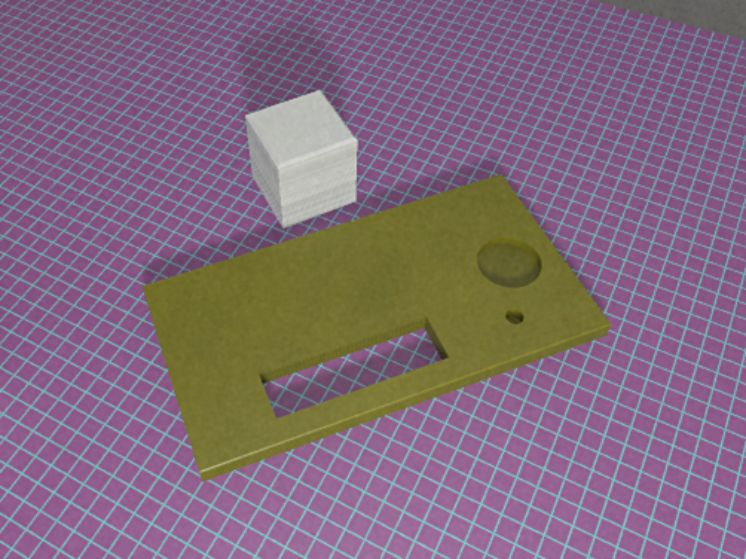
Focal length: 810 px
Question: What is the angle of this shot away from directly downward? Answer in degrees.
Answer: 36°

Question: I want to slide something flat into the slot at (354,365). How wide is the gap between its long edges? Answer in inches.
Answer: 0.9 in

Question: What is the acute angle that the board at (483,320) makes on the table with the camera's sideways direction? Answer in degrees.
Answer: 23°

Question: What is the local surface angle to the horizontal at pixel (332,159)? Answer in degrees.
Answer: 90°

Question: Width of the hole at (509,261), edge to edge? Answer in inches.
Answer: 1.2 in

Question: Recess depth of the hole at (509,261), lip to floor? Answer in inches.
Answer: 0.2 in

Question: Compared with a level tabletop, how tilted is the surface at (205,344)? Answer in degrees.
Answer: 0°

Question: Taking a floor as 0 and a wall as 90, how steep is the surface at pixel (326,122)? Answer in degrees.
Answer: 0°

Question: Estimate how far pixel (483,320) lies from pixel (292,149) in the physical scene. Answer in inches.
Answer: 4.9 in

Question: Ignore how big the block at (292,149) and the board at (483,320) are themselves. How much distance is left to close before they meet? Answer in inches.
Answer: 0.6 in

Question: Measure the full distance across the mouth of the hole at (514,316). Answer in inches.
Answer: 0.3 in

